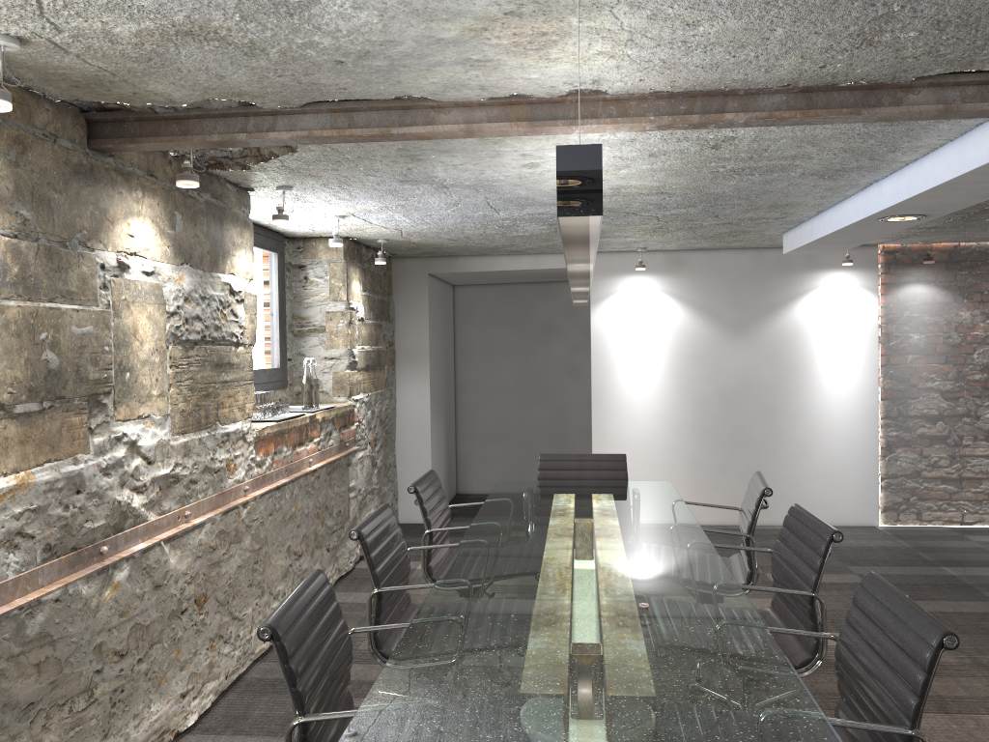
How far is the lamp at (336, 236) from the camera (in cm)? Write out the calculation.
Opposite edges: (339, 215), (335, 247)
Actual size ≈ 17.9 cm
Size in pixels = √((339 − 335)² + (247 − 215)²) = 32 px
Focal length ≈ 860 px
Depth = focal length × actual size / size in pixels = 860 × 17.9 / 32 = 481.1 cm
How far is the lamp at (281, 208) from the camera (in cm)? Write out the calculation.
Opposite edges: (284, 185), (280, 220)
Actual size ≈ 15.8 cm
Size in pixels = √((284 − 280)² + (220 − 185)²) = 35 px
Depth = focal length × actual size / size in pixels = 860 × 15.8 / 35 = 388.2 cm
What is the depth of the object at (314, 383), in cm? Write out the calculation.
Opposite edges: (313, 358), (317, 408)
Actual size ≈ 29.9 cm
Size in pixels = √((317 − 313)² + (408 − 358)²) = 50 px
Depth = focal length × actual size / size in pixels = 860 × 29.9 / 50 = 514.3 cm
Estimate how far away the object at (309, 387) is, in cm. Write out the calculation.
Opposite edges: (309, 357), (309, 410)
Actual size ≈ 30.4 cm
Size in pixels = 410 − 357 = 53 px
Depth = focal length × actual size / size in pixels = 860 × 30.4 / 53 = 493.3 cm
